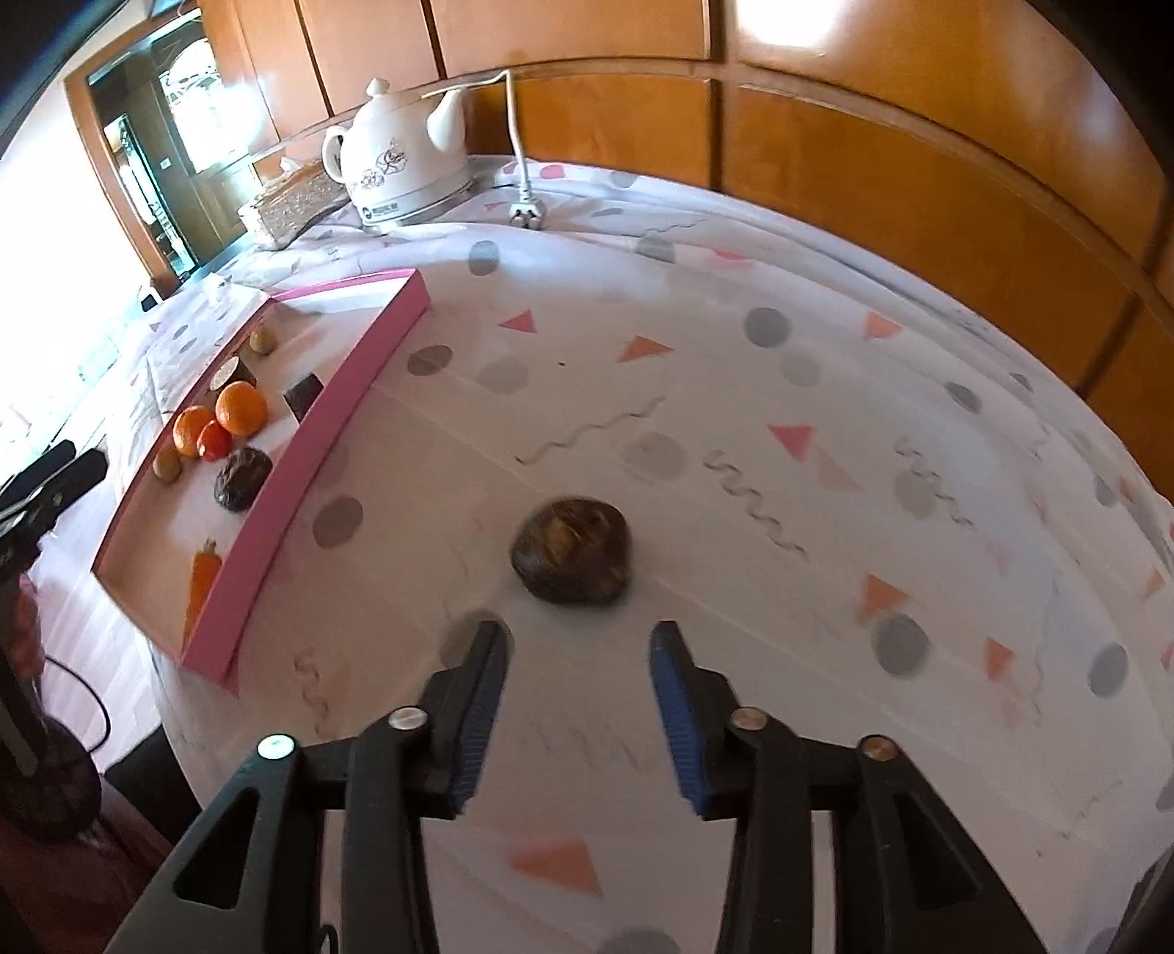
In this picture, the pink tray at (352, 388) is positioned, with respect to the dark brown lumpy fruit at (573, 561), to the left.
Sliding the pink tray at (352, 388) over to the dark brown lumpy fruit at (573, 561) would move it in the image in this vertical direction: down.
